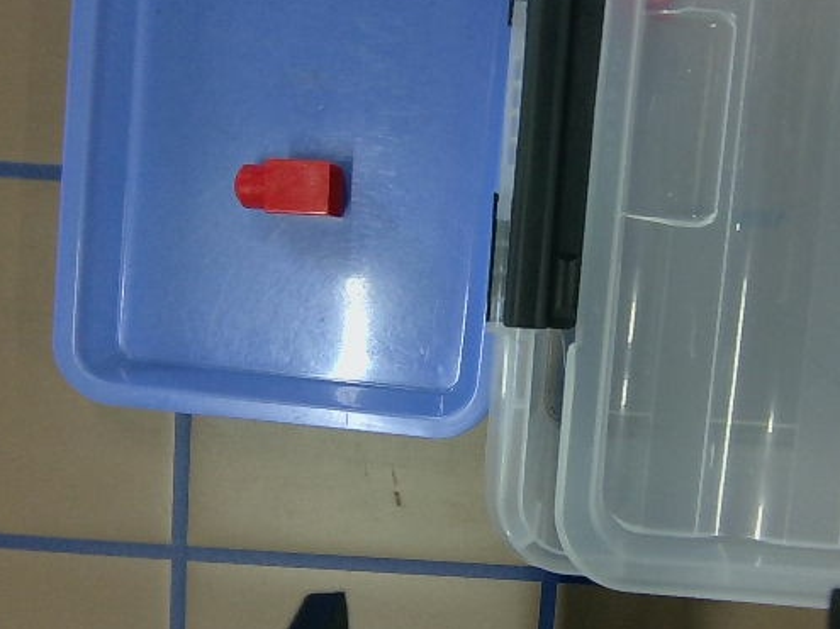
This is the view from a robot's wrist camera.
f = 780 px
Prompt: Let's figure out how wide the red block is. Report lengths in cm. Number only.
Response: 3.3

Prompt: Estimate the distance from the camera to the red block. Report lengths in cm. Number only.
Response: 45.9

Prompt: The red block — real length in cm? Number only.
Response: 6.4

